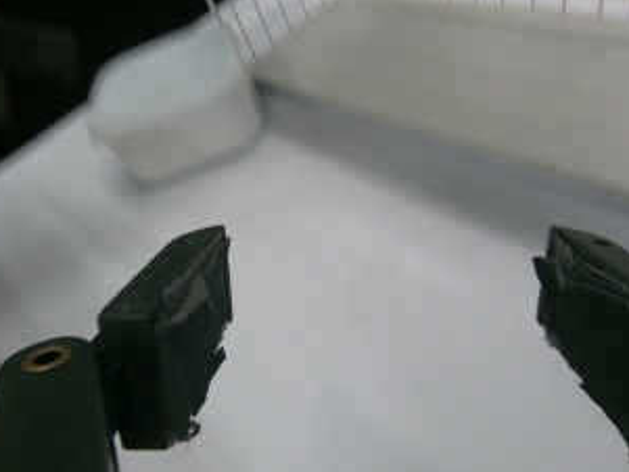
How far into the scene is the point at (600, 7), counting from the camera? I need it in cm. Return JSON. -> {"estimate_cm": 31.8}
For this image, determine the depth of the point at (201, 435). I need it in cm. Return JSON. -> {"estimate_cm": 24.0}
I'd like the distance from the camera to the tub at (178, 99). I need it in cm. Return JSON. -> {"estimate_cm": 33.0}
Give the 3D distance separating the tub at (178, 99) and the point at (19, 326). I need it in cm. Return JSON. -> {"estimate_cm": 19.5}
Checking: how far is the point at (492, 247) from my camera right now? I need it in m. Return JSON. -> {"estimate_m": 0.250}
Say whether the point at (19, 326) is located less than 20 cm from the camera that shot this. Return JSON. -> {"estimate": false}
